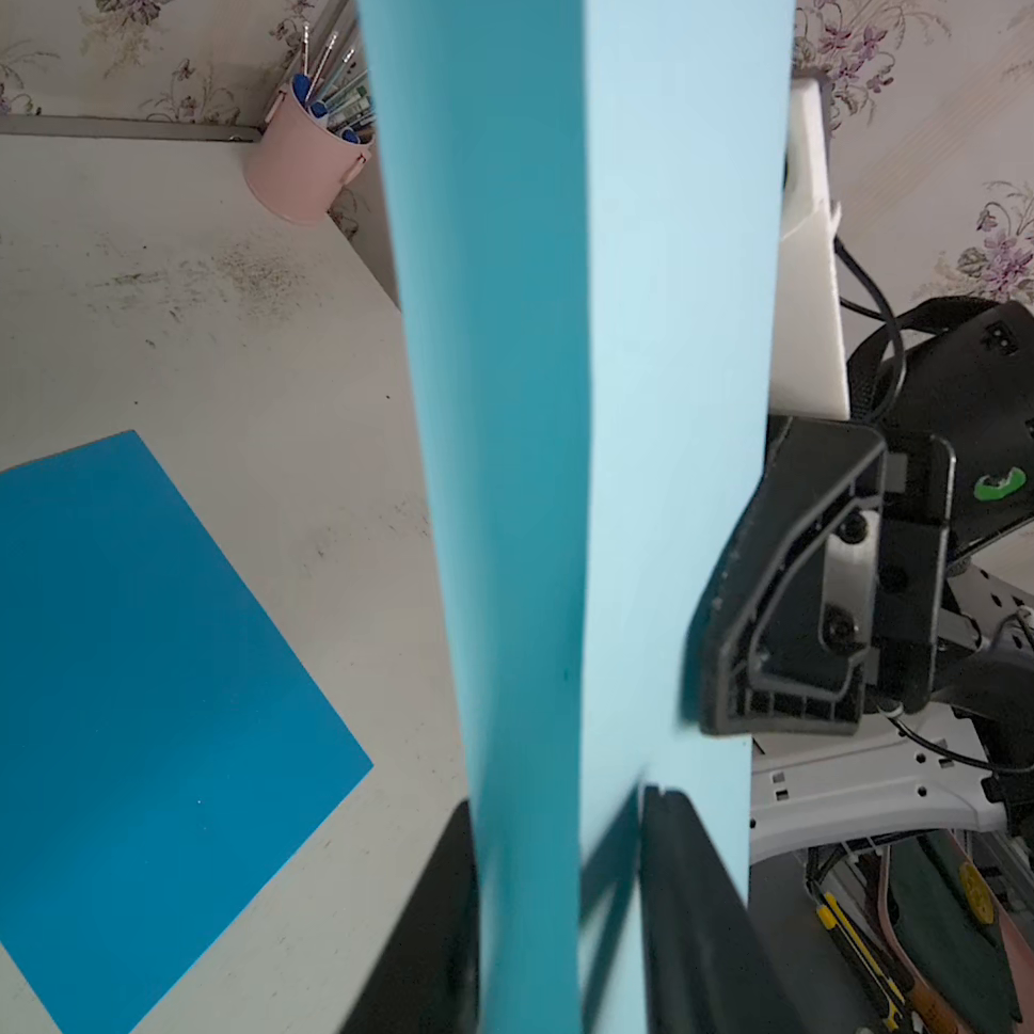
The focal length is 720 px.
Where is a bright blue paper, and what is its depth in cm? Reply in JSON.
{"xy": [94, 719], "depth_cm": 43.0}
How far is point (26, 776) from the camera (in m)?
0.394
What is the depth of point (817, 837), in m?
0.475
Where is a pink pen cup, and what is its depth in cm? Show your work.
Location: (307, 164)
Edge pixels: (263, 203), (323, 125)
Size in pixels = sqrt((323 - 263)**2 + (203 - 125)**2) = 98 px
Real size ~ 11.0 cm
Distance = focal length * real size / size in pixels = 720 * 11.0 / 98 = 80.8 cm
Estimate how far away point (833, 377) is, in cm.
17.8
